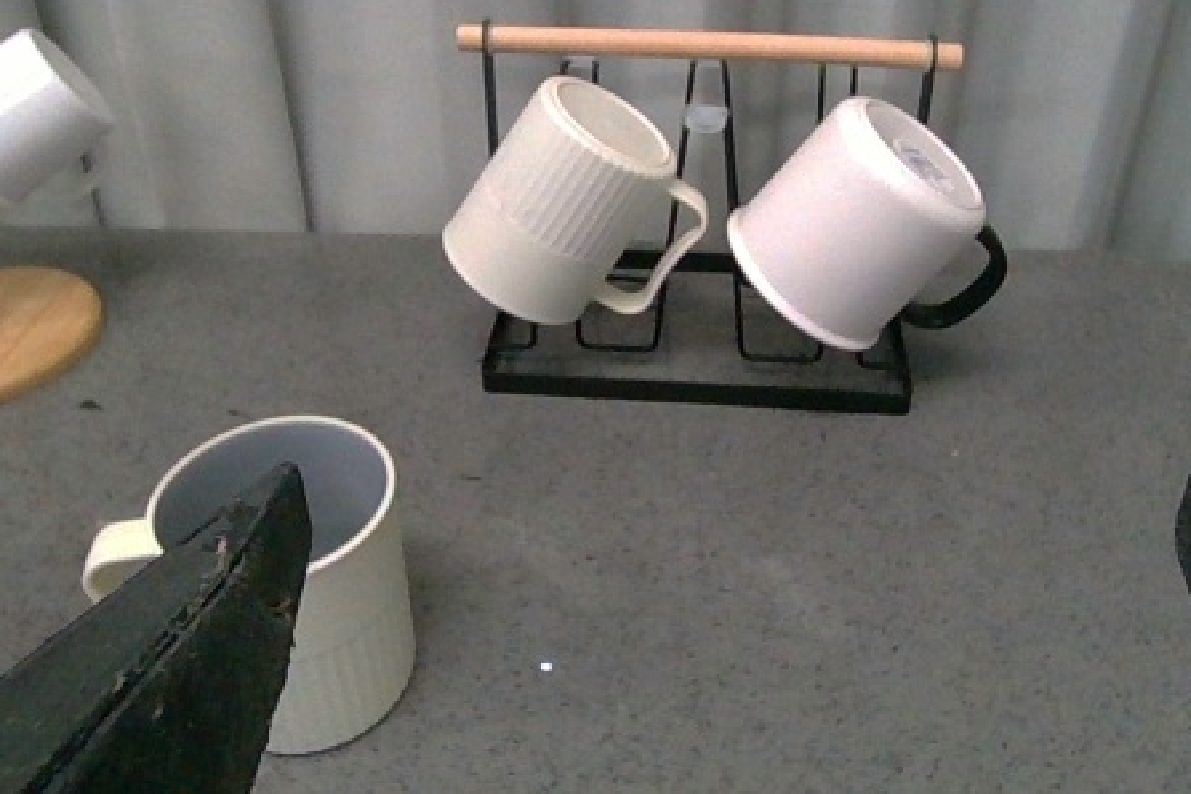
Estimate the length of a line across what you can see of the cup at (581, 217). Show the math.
Real size ≈ 11.6 cm
Opposite edges: (514, 316), (648, 121)
Size in pixels = √((648 - 514)² + (316 - 121)²) = 237 px
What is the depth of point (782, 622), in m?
0.437
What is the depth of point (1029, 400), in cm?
56.4
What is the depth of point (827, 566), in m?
0.463
